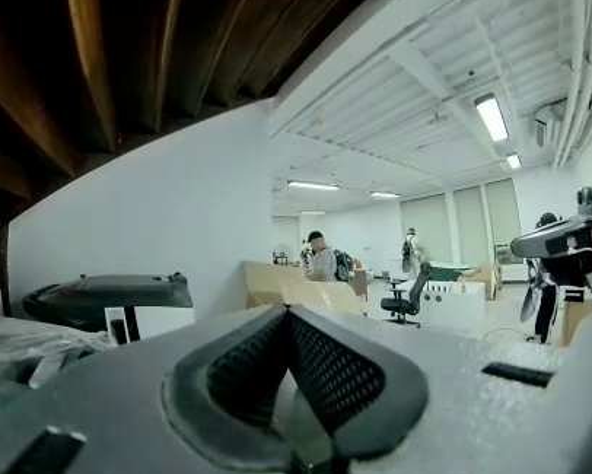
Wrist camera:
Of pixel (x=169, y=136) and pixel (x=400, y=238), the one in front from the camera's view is pixel (x=169, y=136).
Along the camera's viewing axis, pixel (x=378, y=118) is 2260 mm out.
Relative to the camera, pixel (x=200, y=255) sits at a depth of 1385 mm.
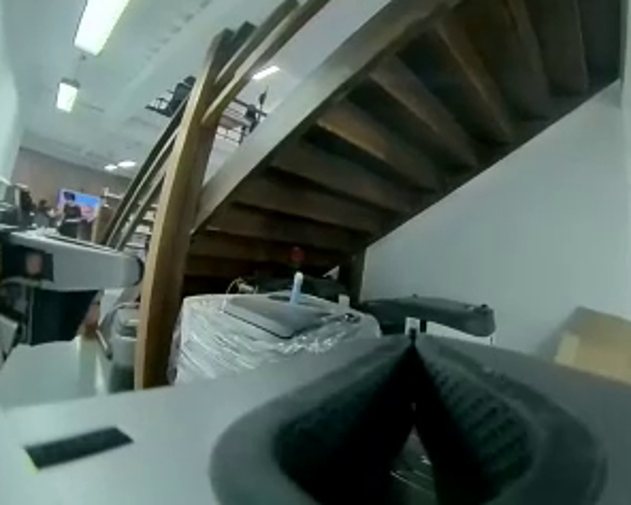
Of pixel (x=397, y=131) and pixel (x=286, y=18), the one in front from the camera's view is pixel (x=286, y=18).
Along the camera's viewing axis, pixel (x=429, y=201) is 2030 mm out.
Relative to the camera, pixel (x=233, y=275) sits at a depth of 2225 mm.
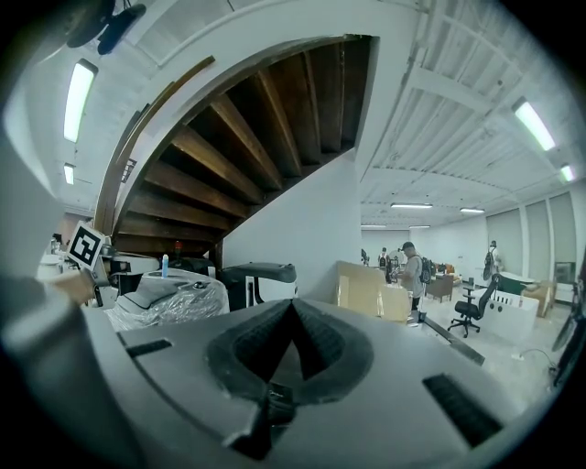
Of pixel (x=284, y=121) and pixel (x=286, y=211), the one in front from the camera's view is pixel (x=284, y=121).
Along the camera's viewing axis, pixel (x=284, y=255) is 1599 mm out.
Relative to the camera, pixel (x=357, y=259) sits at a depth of 1474 mm.
